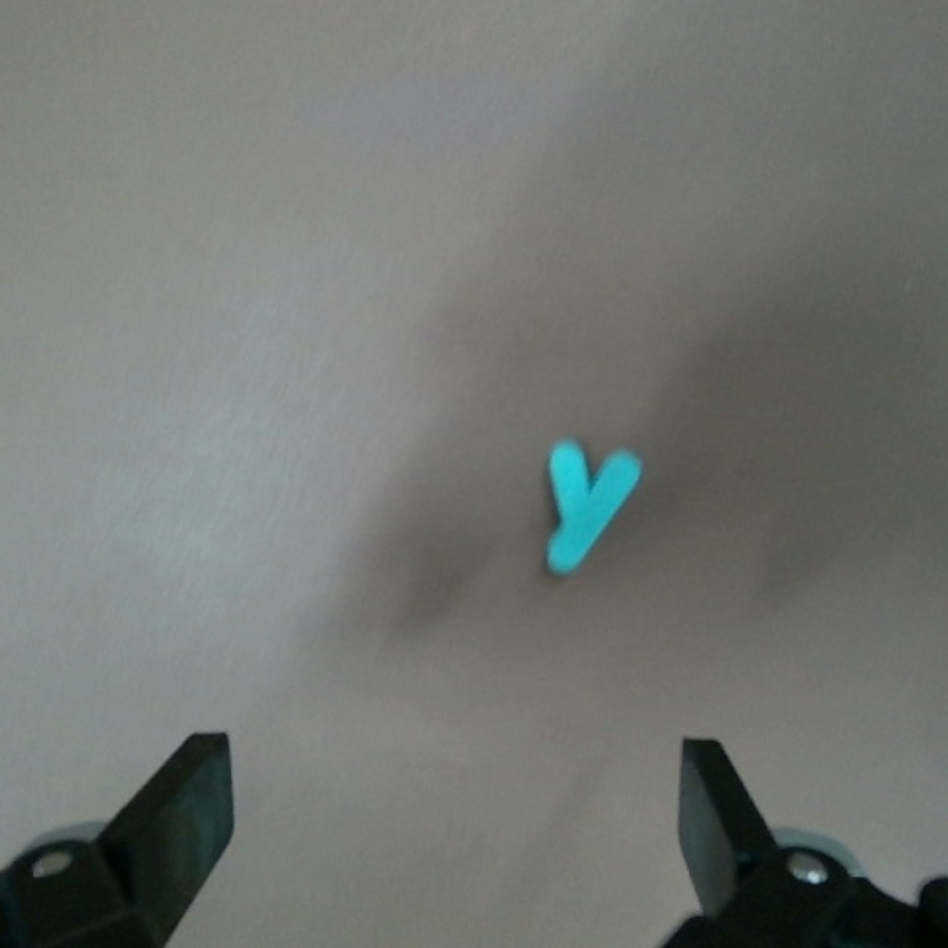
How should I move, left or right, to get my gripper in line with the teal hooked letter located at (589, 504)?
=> Right.
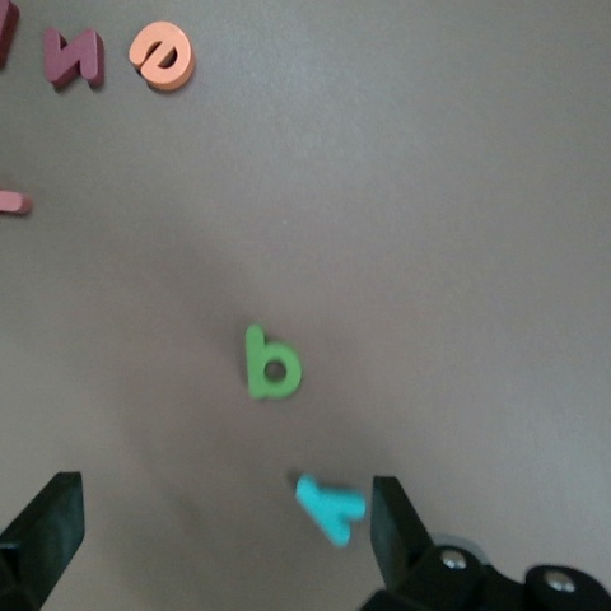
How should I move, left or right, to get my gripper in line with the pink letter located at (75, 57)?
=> Left.
